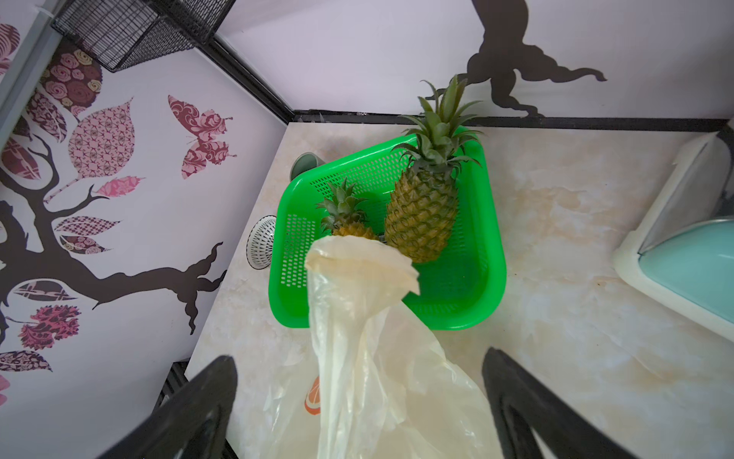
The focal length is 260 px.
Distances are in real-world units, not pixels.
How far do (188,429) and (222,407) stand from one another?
0.02 metres

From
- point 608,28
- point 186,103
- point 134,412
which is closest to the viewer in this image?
point 608,28

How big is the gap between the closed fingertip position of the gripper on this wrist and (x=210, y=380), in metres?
0.05

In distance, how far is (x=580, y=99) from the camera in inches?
14.76

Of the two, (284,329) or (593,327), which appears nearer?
(593,327)

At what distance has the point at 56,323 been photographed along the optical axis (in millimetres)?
518

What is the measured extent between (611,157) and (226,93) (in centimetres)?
77.4

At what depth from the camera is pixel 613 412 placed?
27.6 centimetres

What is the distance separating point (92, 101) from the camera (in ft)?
1.58

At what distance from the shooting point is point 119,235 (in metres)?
0.56

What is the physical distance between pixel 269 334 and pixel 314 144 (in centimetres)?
43.5

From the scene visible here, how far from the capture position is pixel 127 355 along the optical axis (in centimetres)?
62.9

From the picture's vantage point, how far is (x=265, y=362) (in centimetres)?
54.3

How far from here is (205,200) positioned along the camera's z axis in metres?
0.68

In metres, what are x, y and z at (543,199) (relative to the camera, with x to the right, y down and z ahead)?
(0.265, -0.028, 0.367)

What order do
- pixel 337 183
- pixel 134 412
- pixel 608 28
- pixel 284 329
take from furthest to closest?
pixel 134 412
pixel 284 329
pixel 337 183
pixel 608 28

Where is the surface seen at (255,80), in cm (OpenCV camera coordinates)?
(-26.9, -34.3, 67.7)

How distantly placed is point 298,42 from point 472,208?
44.0 centimetres

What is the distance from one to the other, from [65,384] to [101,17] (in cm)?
69.2

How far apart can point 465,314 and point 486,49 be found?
0.34m

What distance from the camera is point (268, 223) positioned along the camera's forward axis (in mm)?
600

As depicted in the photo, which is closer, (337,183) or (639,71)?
(639,71)

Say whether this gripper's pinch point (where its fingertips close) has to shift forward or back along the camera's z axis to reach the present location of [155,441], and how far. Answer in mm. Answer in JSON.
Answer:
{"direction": "back", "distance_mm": 35}

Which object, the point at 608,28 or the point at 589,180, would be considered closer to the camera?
the point at 608,28

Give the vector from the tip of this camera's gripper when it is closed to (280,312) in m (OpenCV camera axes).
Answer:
(-0.132, 0.095, 0.340)

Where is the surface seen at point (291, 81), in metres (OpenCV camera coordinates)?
(-0.166, -0.323, 0.640)

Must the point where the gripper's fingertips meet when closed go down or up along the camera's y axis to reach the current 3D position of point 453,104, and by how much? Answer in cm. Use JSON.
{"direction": "up", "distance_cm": 17.9}
